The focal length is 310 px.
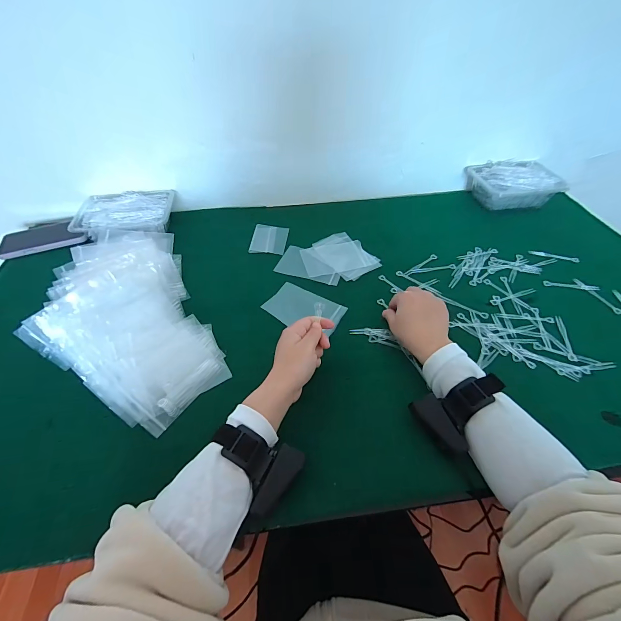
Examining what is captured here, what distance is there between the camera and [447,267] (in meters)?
0.575

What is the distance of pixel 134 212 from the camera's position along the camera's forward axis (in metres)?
0.598

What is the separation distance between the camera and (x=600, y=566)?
225 millimetres

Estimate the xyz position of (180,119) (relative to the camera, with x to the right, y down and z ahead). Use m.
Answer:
(-0.329, -0.483, 0.793)

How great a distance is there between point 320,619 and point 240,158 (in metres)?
0.895

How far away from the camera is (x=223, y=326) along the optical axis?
473 millimetres

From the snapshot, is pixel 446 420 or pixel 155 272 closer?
pixel 446 420

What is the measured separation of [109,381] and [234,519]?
22.8 cm

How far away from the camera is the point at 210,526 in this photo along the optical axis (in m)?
0.280

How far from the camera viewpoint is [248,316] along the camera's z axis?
1.604 ft

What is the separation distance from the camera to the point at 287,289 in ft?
1.755

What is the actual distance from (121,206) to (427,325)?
1.972 ft

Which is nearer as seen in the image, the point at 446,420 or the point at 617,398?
the point at 446,420

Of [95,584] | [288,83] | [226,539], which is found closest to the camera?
[95,584]

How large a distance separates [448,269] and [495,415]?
0.304m

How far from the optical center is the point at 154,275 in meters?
0.480

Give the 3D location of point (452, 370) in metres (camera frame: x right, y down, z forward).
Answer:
(0.169, 0.071, 0.375)

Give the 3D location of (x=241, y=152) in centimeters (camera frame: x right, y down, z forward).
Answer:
(-17.6, -40.6, 80.5)

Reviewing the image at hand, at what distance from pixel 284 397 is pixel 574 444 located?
357mm

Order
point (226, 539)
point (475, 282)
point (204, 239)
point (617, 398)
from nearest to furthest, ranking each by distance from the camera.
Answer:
1. point (226, 539)
2. point (617, 398)
3. point (475, 282)
4. point (204, 239)

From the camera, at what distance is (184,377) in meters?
0.422

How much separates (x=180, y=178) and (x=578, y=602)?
0.997 m

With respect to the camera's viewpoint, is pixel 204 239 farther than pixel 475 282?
Yes
